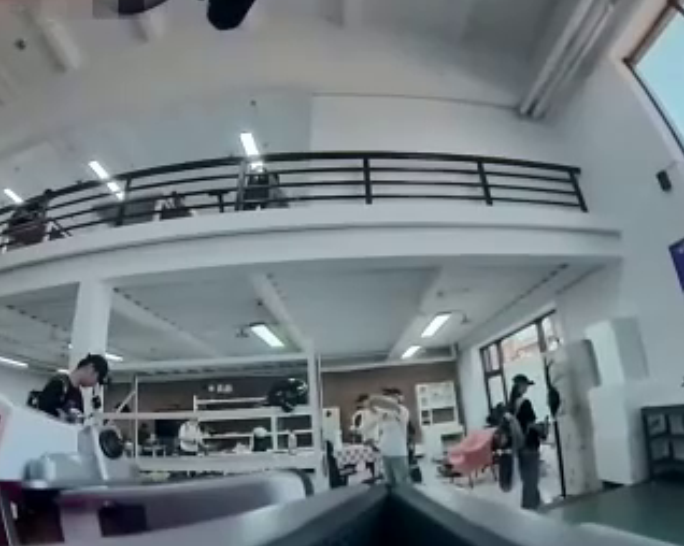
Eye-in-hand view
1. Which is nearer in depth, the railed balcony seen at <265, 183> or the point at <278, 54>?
the railed balcony seen at <265, 183>
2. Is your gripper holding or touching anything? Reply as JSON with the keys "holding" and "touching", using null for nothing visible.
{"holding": null, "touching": null}
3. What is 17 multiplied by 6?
102
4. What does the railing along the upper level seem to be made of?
Dark painted metal
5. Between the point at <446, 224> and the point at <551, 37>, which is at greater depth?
the point at <551, 37>
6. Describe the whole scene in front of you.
This is a large, bright indoor space with white walls and an upper level overlooking the floor. Several people are standing or working below, among white shelving or frames, a pink chair and long ceiling lights. Windows let in daylight on the right, and dark, blurry surfaces fill the bottom of the view.
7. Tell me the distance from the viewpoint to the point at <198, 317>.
about 4.65 m
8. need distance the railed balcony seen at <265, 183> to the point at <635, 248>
about 4.03 m
